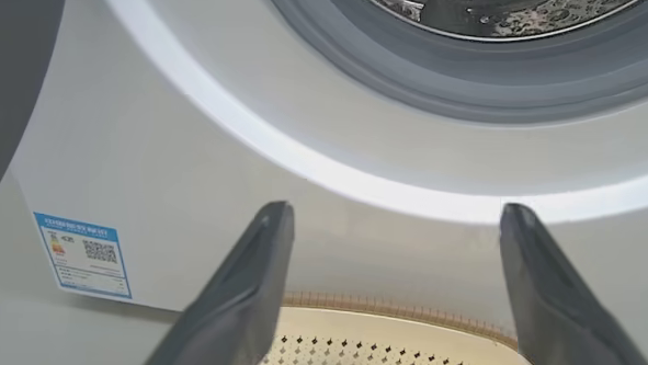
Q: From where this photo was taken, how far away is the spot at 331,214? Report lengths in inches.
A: roughly 15.0 in
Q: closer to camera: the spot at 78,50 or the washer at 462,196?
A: the spot at 78,50
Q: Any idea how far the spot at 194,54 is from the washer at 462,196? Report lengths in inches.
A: roughly 7.8 in
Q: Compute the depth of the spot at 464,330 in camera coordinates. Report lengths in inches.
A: roughly 16.2 in
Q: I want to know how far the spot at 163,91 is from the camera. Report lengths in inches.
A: roughly 12.9 in
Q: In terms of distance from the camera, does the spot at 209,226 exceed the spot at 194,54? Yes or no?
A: yes
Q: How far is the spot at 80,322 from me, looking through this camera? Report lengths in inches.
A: roughly 20.7 in
